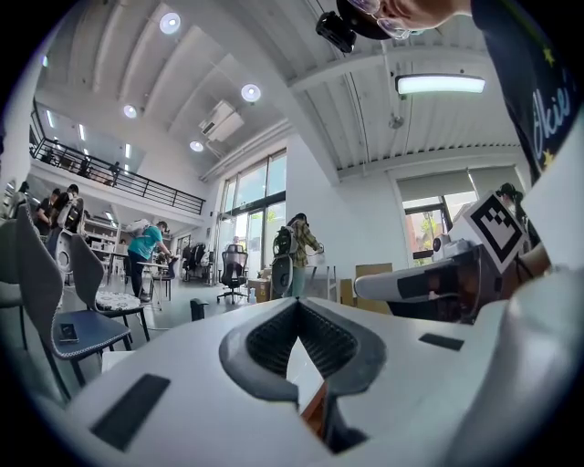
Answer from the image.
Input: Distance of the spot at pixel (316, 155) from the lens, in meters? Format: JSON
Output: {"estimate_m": 1.92}
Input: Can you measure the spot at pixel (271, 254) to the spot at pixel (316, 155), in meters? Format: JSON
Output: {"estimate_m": 2.58}
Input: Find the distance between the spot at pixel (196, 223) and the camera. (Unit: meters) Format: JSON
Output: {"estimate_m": 5.16}
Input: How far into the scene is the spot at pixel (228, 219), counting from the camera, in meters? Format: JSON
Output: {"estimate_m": 4.54}
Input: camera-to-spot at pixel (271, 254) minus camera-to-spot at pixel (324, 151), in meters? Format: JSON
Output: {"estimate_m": 1.69}
